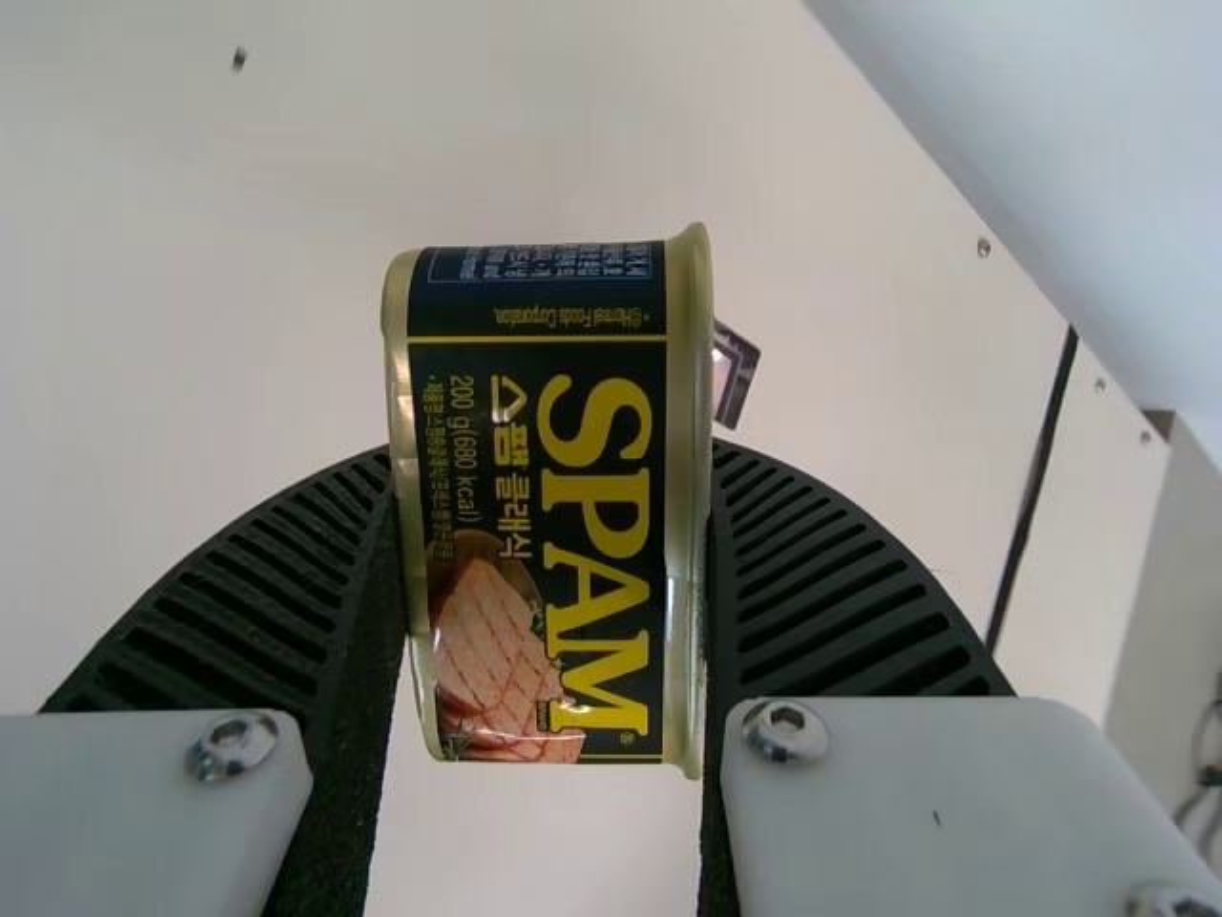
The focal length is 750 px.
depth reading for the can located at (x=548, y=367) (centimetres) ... 10.8
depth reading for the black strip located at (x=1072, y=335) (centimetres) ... 68.0
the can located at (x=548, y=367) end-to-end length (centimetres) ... 8.2
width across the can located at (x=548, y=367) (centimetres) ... 4.7
